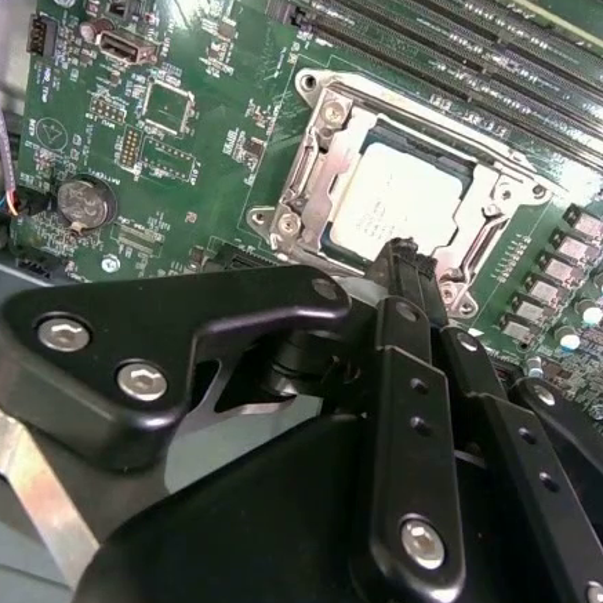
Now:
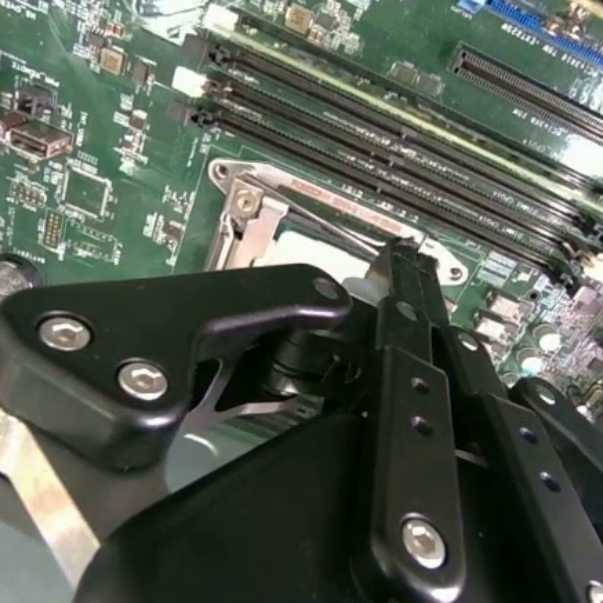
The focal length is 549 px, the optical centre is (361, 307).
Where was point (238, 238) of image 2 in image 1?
[322, 152]
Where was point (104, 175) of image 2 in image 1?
[187, 88]
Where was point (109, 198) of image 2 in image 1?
[190, 112]
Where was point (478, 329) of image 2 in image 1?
[559, 249]
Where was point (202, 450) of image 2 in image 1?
hidden
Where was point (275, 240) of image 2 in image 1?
[361, 154]
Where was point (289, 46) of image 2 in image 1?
out of view
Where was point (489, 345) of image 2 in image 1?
[569, 267]
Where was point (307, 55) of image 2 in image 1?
out of view
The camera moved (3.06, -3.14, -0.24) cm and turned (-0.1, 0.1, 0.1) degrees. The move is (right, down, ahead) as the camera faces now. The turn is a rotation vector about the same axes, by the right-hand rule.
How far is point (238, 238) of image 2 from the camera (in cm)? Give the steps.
In image 1: (322, 152)
Lens distortion: small
Without the rotation = (322, 152) rotated by (0.1, -0.1, -0.1) degrees = (321, 151)
Parallax in y = 151 − 238 = -87 px
Pixels from centre = 151 − 307 = -156 px
Depth = (focal length × move down − pixels from centre × move ahead) / parallax = (549 × (-3.14) − (-156) × (-0.24)) / (-87) = (-1723.86 − 37.44) / (-87) = -1761.3 / (-87) = 20.2 cm
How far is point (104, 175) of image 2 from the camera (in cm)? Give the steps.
In image 1: (187, 88)
Lens distortion: small
Without the rotation = (187, 88) rotated by (0.1, -0.1, -0.1) degrees = (185, 87)
Parallax in y = 87 − 175 = -88 px
Pixels from centre = 87 − 307 = -220 px
Depth = (focal length × move down − pixels from centre × move ahead) / parallax = (549 × (-3.14) − (-220) × (-0.24)) / (-88) = (-1723.86 − 52.8) / (-88) = -1776.66 / (-88) = 20.2 cm
